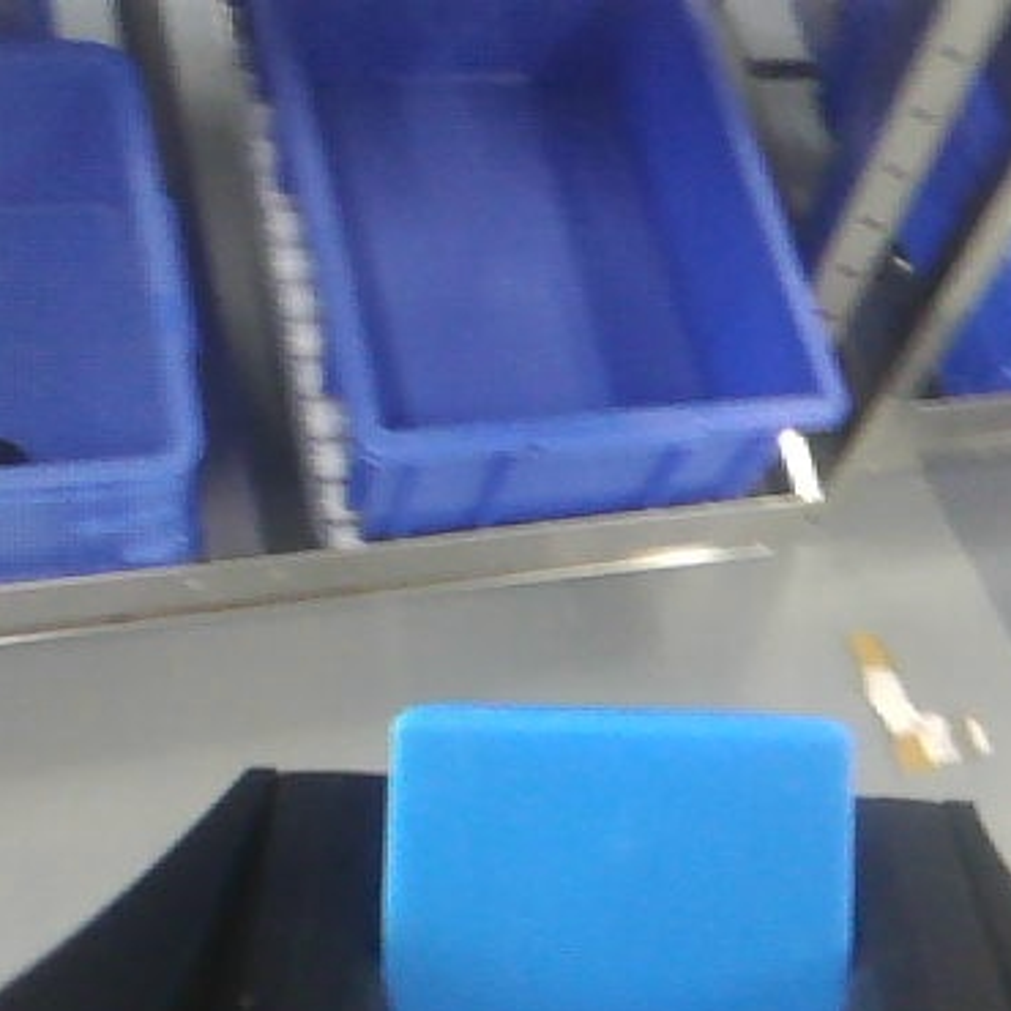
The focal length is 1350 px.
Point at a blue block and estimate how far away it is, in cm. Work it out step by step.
Pixel: (618, 886)
Endpoints: (386, 950), (848, 959)
Size in the image = sqrt((848 - 386)^2 + (959 - 950)^2) = 462 px
Physical size: about 3.4 cm
Distance = focal length * physical size / size in the image = 1350 * 3.4 / 462 = 9.9 cm
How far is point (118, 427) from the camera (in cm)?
102.4
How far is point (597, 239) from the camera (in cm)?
113.6
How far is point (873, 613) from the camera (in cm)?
133.4
